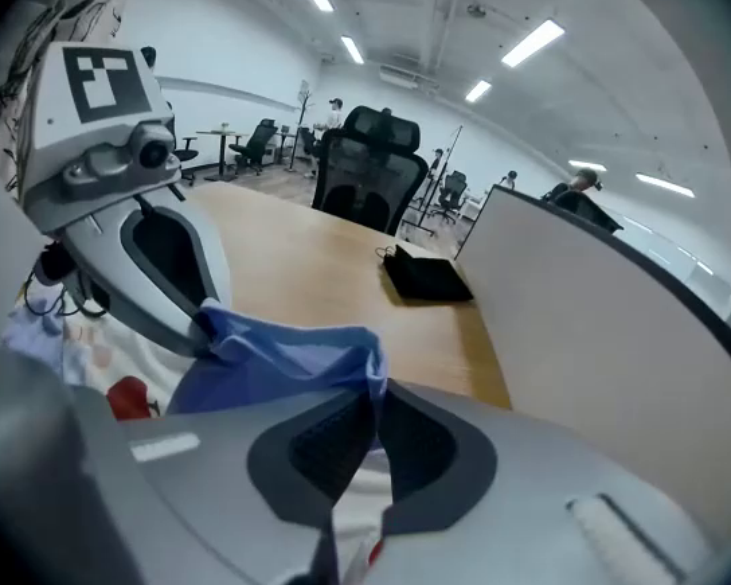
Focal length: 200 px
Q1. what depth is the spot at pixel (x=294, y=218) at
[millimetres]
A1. approximately 468 millimetres

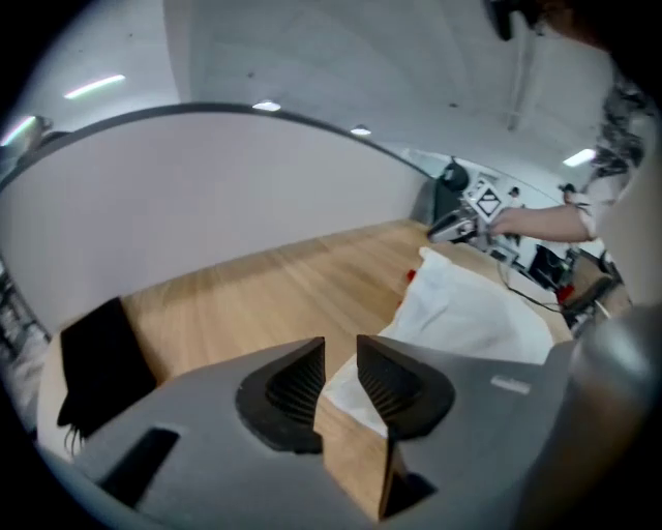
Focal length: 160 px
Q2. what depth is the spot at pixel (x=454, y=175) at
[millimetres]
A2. approximately 665 millimetres

